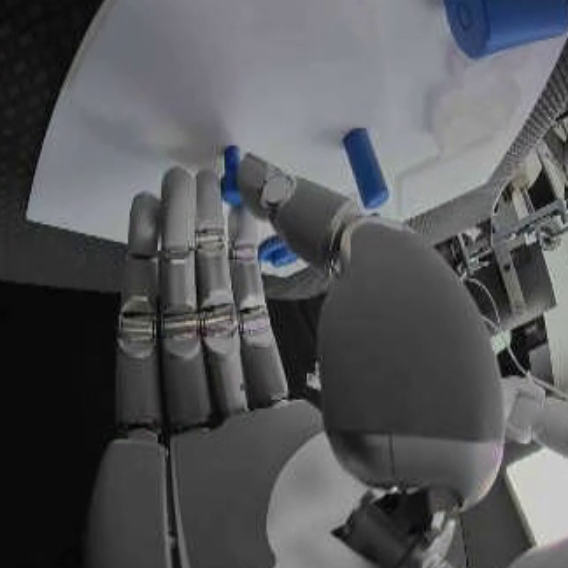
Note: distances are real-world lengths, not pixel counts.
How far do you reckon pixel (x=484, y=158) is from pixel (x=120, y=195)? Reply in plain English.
It's about 364 mm.
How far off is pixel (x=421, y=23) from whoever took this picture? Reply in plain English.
Depth: 72 mm.
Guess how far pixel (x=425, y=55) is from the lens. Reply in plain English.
It's 89 mm away.
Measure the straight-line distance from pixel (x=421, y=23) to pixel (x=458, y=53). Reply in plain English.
Around 38 mm.
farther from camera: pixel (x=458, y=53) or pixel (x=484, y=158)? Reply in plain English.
My answer is pixel (x=484, y=158).
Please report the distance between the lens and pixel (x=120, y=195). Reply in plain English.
Pixel (x=120, y=195) sits about 127 mm away.
